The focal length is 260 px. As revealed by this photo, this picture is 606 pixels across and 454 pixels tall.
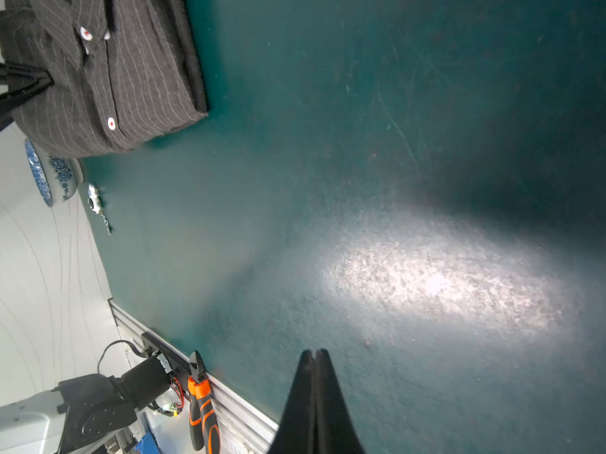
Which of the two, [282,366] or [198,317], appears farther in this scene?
[198,317]

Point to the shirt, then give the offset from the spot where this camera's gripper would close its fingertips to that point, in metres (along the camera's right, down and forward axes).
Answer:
[116, 78], offset (-0.174, -0.177, 0.143)

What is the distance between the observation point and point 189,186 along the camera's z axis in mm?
275

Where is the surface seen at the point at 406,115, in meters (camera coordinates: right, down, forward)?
(0.052, -0.053, 0.126)

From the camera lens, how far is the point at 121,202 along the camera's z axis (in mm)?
425

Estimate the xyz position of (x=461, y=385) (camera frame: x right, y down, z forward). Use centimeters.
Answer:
(9.1, 8.5, 14.6)

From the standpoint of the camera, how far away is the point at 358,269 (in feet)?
0.555

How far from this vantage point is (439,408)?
6.25 inches

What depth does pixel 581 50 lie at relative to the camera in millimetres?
86

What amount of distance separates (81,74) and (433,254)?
38.0cm

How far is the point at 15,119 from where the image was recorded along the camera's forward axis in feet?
1.026

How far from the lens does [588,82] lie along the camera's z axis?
87 mm

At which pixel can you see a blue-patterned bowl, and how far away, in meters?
(53,173), 0.464 meters

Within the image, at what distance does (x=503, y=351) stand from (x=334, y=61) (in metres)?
0.169

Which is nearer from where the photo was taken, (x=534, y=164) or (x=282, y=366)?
(x=534, y=164)

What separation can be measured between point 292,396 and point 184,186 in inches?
10.21

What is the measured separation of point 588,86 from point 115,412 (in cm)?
56.3

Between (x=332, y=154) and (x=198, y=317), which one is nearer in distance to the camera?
(x=332, y=154)

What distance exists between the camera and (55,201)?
0.483 meters
